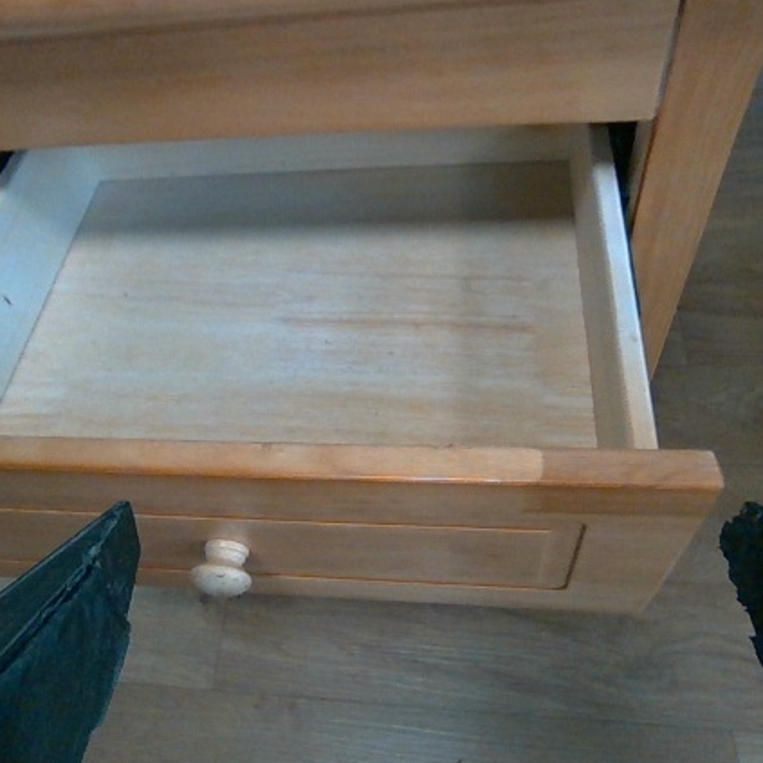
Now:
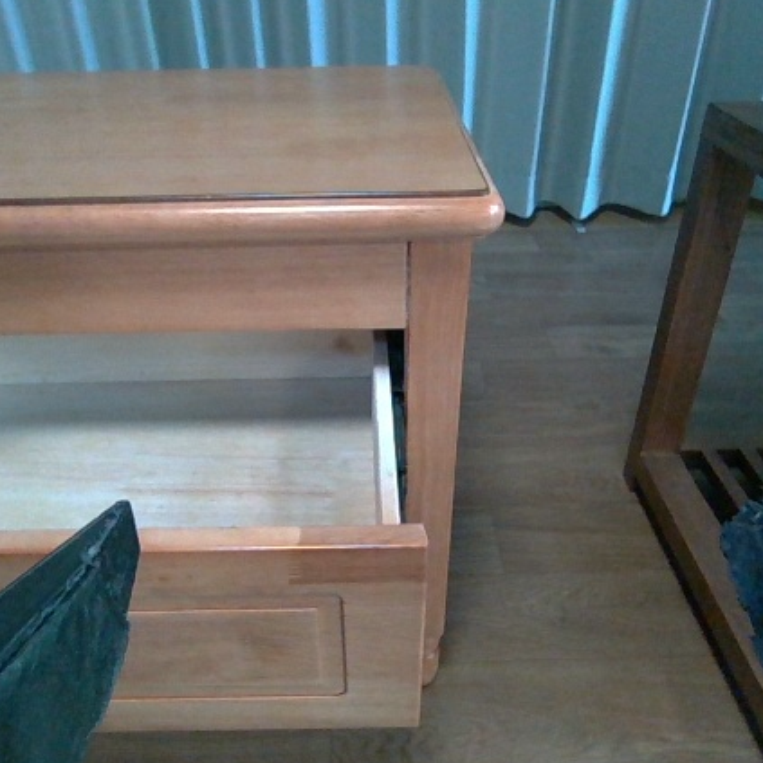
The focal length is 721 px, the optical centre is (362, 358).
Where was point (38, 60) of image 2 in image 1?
out of view
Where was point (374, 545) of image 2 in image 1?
[645, 483]
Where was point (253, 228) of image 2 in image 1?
out of view
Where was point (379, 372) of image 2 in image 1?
[603, 175]
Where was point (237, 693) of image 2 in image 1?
[438, 583]
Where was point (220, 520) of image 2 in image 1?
[398, 361]
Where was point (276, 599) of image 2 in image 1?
[501, 522]
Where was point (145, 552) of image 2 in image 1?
[340, 478]
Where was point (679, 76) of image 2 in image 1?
out of view
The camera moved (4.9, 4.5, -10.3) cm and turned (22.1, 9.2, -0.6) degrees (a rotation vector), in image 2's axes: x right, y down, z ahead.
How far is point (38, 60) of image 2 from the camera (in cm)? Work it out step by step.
Match in image 1: out of view, so can't triangulate
Estimated depth ≈ 135.0 cm
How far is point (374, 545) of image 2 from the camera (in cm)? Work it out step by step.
Match in image 1: (645, 483)
Lens distortion: small
Corrected for the turn = (645, 483) rotated by (-22.1, -9.2, 0.6) degrees = (547, 794)
Parallax in y = 794 - 545 = 249 px
Pixels from centre = 794 - 358 = 436 px
Depth = (focal length * move down - pixels from centre * move ahead) / parallax = (721 * 4.5 - 436 * (-10.3)) / 249 = (3244.5 - (-4490.8)) / 249 = 7735.3 / 249 = 31.1 cm
